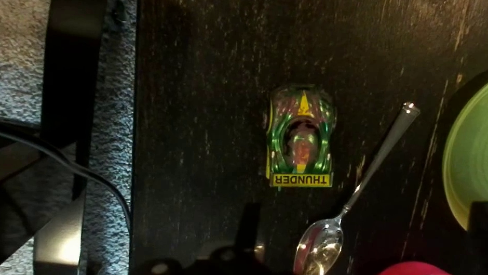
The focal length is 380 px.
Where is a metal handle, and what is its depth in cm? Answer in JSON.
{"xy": [408, 114], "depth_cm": 34.8}
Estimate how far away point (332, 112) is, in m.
0.32
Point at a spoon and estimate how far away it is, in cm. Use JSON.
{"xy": [320, 244], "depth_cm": 35.8}
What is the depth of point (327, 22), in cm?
31.5
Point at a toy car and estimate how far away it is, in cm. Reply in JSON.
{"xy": [301, 122], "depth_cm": 29.4}
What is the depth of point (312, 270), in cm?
36.2
